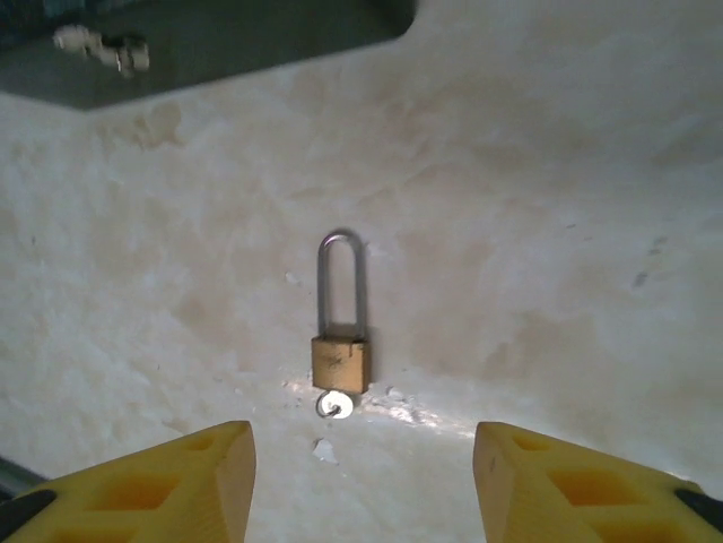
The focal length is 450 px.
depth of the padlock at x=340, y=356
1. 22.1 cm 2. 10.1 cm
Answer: 1
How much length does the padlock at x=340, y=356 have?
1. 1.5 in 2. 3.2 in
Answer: 2
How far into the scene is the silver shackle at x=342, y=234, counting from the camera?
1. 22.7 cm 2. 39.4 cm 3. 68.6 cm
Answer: 1
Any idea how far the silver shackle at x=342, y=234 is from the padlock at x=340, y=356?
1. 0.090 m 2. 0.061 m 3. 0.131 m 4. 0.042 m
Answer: 2
